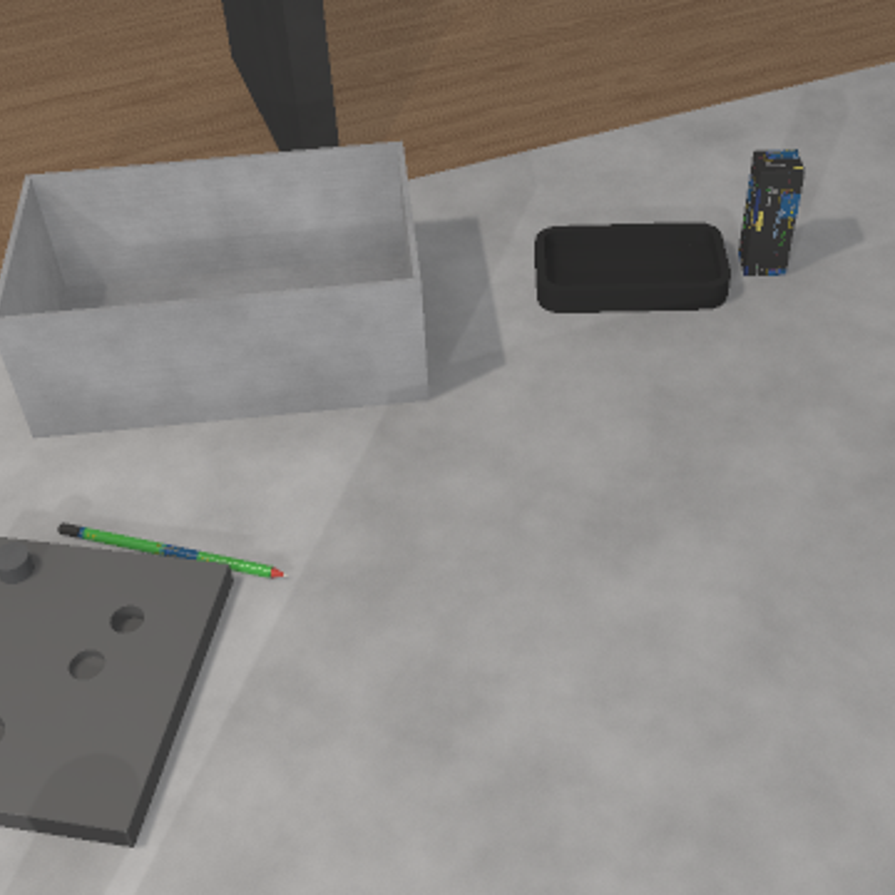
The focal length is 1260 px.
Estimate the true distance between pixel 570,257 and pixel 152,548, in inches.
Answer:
15
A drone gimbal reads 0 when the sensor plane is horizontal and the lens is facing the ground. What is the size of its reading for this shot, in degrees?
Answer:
45
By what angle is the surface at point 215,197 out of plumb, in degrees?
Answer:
0
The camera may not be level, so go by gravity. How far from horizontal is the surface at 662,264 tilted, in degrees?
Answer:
0
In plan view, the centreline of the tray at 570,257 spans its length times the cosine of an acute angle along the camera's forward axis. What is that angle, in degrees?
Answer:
87
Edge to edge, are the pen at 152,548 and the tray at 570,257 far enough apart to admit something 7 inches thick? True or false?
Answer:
True
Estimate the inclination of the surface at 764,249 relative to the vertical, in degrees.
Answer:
0
